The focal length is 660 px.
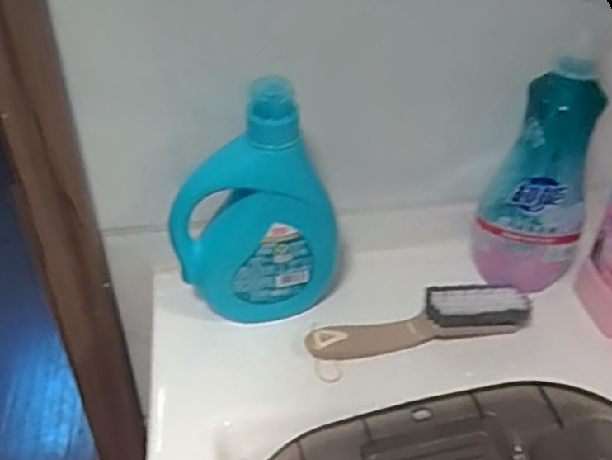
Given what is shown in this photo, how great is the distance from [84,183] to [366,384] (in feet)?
1.09

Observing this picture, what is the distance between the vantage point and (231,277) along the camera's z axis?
60.2 cm

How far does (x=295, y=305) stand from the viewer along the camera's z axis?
646 millimetres

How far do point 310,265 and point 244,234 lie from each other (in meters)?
0.08

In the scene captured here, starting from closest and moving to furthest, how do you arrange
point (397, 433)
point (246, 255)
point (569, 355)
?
point (397, 433)
point (246, 255)
point (569, 355)

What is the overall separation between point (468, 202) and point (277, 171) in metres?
0.27

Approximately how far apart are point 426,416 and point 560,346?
22.4 cm

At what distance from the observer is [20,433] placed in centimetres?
154.7

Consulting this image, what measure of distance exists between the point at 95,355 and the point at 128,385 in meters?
0.05

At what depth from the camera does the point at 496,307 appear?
62.8 cm

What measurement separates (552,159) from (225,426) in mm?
388

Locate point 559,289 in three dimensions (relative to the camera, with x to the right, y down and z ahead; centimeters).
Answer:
(27.1, 6.4, 70.7)

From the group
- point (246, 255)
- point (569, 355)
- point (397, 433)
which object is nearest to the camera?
point (397, 433)

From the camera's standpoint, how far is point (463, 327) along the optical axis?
2.053 feet

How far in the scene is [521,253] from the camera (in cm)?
66.2

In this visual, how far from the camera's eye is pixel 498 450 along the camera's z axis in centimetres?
51.3

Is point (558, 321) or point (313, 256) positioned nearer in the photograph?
point (313, 256)

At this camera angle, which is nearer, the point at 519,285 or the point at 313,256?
the point at 313,256

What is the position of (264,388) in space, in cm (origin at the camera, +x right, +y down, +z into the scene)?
(-3.8, 14.4, 59.7)

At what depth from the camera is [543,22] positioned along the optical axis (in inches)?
24.87

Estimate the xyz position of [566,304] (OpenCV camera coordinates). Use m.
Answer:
(0.275, 0.079, 0.700)

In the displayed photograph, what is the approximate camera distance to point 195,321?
653 millimetres
